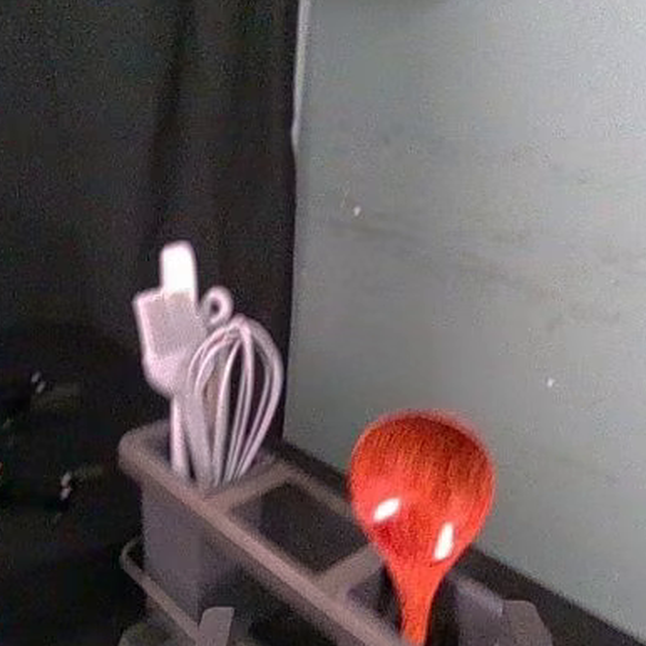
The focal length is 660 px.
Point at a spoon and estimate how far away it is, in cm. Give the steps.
Location: (422, 477)
Edges: (350, 490), (466, 547)
Apparent size = sqrt((466 - 350)^2 + (547 - 490)^2) = 129 px
True size: about 5.4 cm
Depth = focal length * true size / apparent size = 660 * 5.4 / 129 = 27.6 cm
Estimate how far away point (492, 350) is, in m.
0.830
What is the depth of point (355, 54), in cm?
84.1
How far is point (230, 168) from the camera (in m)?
0.916
